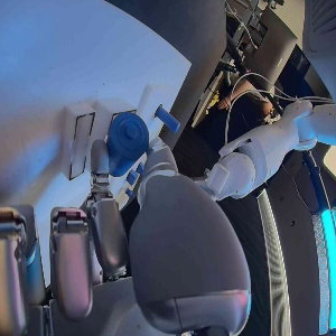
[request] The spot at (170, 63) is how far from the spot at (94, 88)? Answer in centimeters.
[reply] 14.0
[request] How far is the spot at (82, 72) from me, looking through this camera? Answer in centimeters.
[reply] 8.6
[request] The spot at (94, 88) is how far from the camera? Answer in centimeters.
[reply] 10.5
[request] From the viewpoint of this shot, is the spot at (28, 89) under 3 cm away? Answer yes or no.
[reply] No.
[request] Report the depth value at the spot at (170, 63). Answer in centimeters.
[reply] 20.8
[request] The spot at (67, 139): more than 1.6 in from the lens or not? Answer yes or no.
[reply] Yes.
